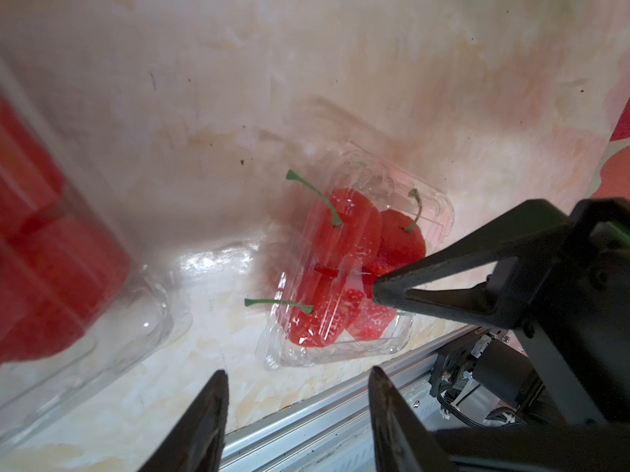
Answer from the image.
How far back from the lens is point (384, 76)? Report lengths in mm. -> approximately 148 mm
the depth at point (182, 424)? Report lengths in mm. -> approximately 67 mm
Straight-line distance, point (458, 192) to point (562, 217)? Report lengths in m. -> approximately 0.135 m
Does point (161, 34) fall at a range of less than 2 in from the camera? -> no
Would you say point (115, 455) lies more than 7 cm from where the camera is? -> yes
